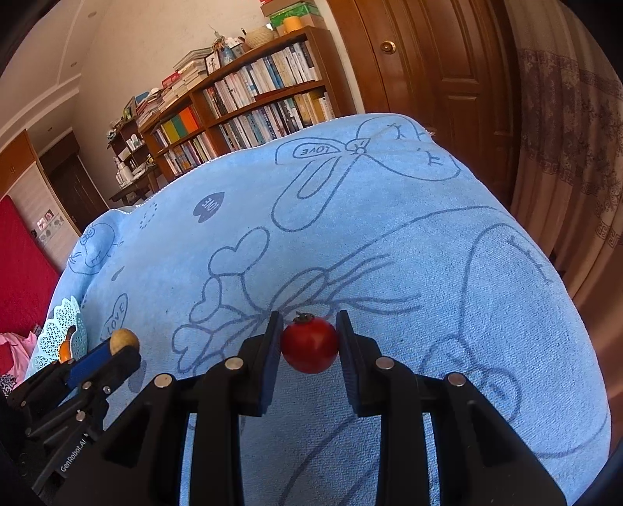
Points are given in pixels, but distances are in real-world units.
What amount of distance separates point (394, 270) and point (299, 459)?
147mm

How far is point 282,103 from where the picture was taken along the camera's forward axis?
3.331 feet

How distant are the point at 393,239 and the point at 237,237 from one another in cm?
16.9

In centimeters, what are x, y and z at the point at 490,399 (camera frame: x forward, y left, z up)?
(8.8, -10.2, -8.1)

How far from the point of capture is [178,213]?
0.39 meters

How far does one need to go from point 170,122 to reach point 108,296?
170.0 cm

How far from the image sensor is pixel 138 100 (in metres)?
1.26

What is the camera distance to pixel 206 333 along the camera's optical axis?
18.9cm

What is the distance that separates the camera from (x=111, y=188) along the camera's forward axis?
319.1 centimetres

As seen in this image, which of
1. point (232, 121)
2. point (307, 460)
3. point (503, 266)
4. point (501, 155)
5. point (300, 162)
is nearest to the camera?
point (307, 460)

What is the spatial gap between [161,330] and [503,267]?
12.52 inches

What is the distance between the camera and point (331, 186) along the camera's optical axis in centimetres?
26.7

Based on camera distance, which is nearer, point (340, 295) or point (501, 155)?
point (340, 295)

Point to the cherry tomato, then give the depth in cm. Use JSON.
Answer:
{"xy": [309, 344], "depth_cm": 10.6}

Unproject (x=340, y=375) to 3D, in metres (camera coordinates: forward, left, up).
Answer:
(0.134, -0.019, -0.074)

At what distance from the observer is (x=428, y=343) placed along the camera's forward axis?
0.13m

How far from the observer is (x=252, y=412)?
0.06m

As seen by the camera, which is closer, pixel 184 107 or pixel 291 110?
pixel 291 110
